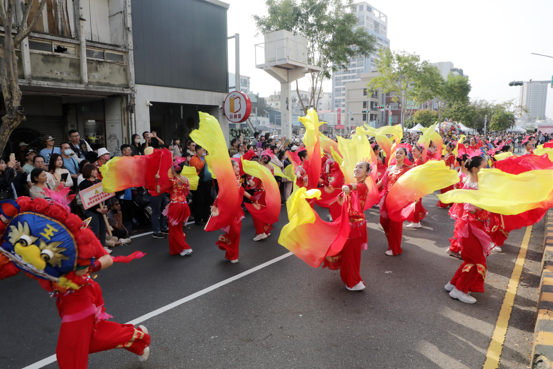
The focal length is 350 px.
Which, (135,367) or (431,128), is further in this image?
(431,128)

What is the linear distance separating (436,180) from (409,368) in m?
2.26

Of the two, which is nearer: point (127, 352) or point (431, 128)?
point (127, 352)

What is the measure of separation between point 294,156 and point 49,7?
8.39 metres

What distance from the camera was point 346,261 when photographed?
4.32m

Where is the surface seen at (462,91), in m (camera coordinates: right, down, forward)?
(20.73, -10.39, 38.62)

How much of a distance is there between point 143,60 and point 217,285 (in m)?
9.93

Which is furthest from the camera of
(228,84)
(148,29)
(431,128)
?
(228,84)

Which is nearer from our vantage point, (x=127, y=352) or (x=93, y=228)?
(x=127, y=352)

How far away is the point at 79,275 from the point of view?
8.05ft

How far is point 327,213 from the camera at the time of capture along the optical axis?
8.98 metres

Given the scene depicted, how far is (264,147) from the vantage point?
36.9 ft

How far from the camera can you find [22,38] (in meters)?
5.98

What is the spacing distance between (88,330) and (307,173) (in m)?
4.68

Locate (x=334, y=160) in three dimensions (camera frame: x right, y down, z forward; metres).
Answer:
(1.19, -0.49, 7.10)

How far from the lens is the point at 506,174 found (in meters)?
3.66

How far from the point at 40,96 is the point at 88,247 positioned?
11608 millimetres

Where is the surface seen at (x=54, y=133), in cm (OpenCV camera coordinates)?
(-772, -178, 1206)

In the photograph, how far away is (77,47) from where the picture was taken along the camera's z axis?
10.1 m

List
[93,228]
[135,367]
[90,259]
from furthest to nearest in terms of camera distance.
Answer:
[93,228], [135,367], [90,259]

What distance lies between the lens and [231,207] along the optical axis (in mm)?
5023

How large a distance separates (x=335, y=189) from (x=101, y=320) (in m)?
4.38

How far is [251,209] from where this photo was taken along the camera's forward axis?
5770 millimetres
